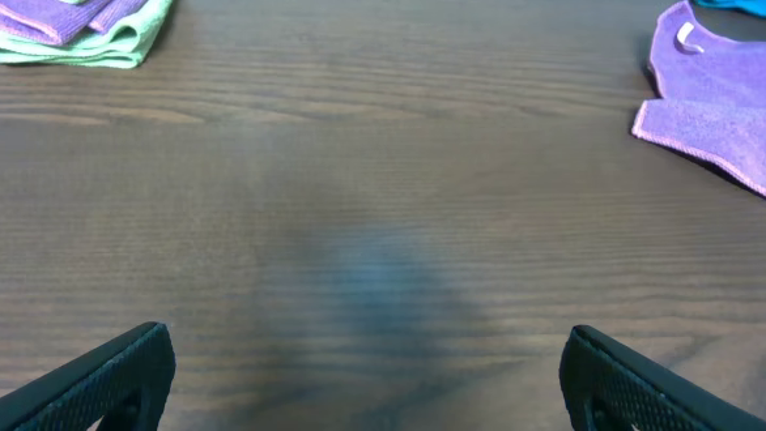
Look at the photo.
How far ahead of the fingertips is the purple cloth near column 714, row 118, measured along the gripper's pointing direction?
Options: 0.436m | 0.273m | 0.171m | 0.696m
0.273m
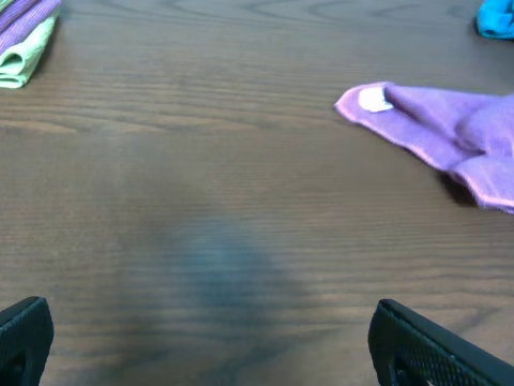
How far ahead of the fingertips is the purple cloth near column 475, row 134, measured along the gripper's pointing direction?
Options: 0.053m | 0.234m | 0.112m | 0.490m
0.234m
